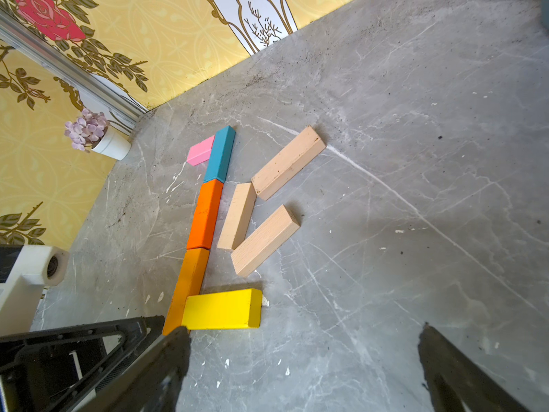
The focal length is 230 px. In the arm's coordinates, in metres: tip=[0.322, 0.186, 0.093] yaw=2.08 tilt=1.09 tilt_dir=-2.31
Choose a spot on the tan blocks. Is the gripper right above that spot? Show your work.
Tan blocks: pixel (264, 241)
Going straight down, the gripper lands at: (365, 347)
Offset right in the image ≈ -0.083 m
Offset up in the image ≈ 0.083 m
Image right, in the arm's axes = (cos(yaw), sin(yaw)) = (cos(2.08), sin(2.08)) = (-0.487, 0.873)
Image up, in the arm's axes = (-sin(yaw), cos(yaw)) = (-0.873, -0.487)
Move = offset right × image right + offset up × image up = -0.083 × (-0.487, 0.873) + 0.083 × (-0.873, -0.487) = (-0.032, -0.113) m
Goal = tip + move = (0.322, 0.186) + (-0.032, -0.113) = (0.290, 0.073) m
Distance to move = √((-0.032)² + (-0.113)²) = 0.117 m
Lined up (within 0.02 m)? 0.117 ≥ 0.02, so no
